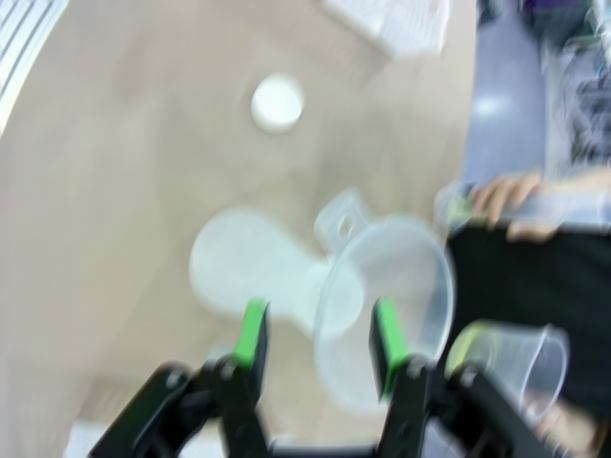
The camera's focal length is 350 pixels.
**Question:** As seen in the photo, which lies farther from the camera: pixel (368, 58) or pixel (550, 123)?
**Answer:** pixel (550, 123)

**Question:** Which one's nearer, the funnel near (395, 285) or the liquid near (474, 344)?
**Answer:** the funnel

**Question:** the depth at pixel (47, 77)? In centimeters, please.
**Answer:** 22.9 cm

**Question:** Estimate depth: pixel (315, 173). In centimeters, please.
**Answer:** 38.6 cm

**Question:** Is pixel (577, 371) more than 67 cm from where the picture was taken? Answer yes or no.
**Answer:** no

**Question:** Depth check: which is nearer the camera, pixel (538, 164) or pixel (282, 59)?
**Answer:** pixel (282, 59)

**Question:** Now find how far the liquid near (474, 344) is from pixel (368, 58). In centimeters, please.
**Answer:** 37.3 cm

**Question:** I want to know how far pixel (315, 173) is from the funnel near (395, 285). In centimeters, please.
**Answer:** 22.7 cm

